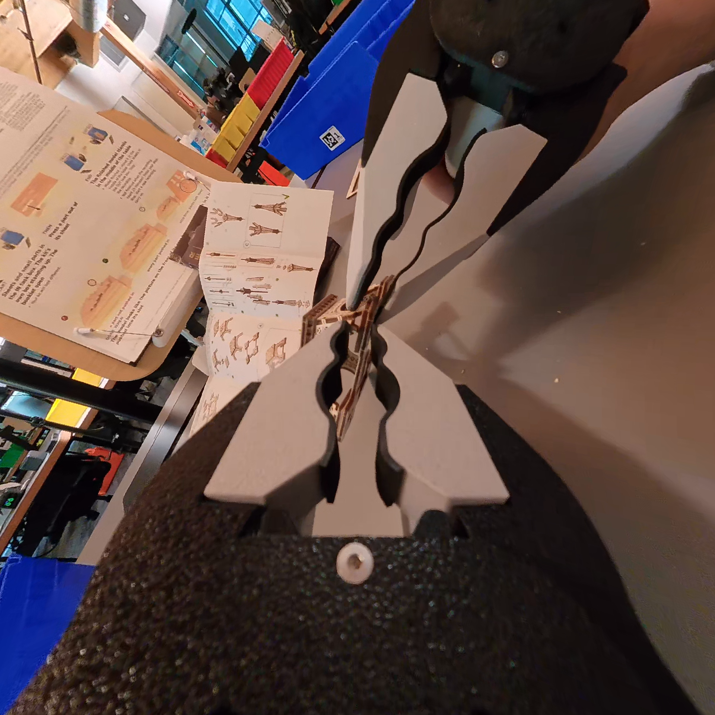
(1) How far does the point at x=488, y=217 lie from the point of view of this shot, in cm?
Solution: 12.8 centimeters.
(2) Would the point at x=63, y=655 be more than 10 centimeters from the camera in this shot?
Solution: No
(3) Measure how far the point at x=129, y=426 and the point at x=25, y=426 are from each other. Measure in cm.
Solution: Looks like 58.5 centimeters.
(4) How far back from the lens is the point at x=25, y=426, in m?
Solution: It's about 2.033 meters away.
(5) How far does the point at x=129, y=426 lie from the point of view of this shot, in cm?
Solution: That's 223.0 centimeters.
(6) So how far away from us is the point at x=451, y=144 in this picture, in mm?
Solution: The point at x=451, y=144 sits about 154 millimeters away.
